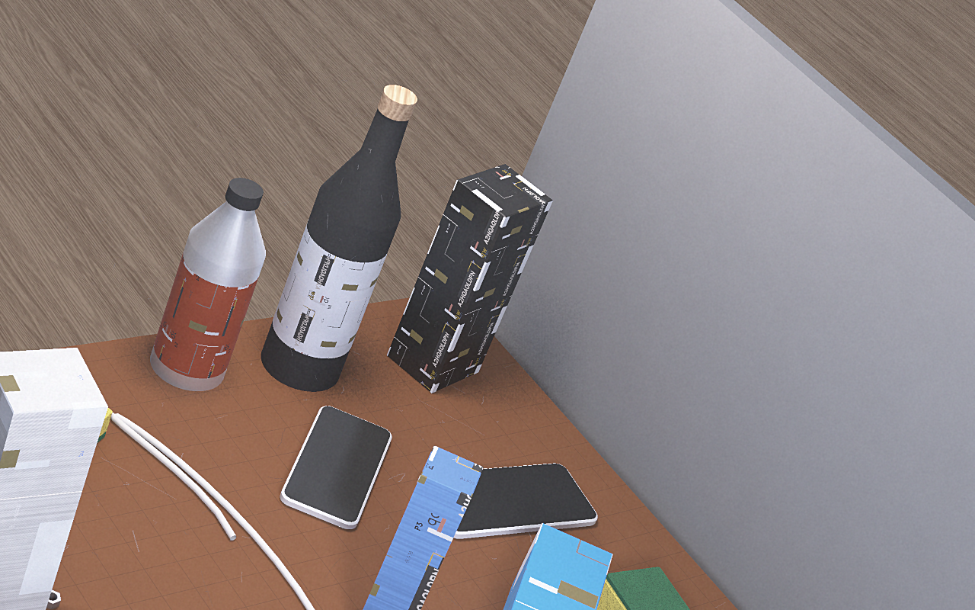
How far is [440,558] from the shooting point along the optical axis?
1.521 metres

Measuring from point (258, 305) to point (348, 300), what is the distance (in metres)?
1.248

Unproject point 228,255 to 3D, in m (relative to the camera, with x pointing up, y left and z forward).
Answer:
(0.042, 0.220, 1.693)

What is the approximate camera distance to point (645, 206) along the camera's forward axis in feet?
6.151

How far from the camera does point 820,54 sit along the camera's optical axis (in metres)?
4.499

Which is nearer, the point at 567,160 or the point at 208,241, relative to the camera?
the point at 208,241

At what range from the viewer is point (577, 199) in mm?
1946

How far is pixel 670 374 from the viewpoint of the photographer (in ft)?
6.152

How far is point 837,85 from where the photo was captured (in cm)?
439.1

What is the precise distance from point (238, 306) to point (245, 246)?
0.060 m

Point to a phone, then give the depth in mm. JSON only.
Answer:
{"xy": [525, 502], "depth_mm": 1792}

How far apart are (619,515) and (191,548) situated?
1.400ft

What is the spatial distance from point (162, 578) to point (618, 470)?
1.765 ft

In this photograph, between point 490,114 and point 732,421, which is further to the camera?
point 490,114

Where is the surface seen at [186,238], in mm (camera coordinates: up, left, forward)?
(103, 464, 3074)

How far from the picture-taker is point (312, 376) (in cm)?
181.6

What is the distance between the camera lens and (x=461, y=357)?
189.0 centimetres

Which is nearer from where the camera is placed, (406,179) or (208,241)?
(208,241)
